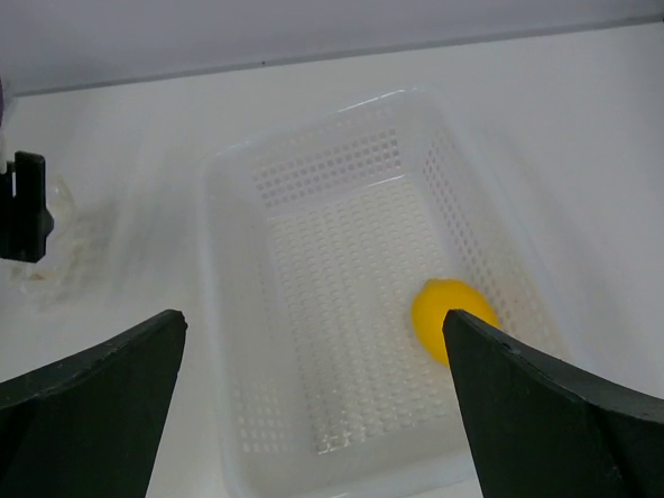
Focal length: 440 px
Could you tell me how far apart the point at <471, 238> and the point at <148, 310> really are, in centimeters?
36.2 centimeters
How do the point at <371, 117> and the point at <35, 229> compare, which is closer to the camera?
the point at <35, 229>
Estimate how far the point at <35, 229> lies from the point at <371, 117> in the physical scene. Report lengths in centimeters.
33.6 centimeters
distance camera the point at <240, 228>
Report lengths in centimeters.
47.0 centimeters
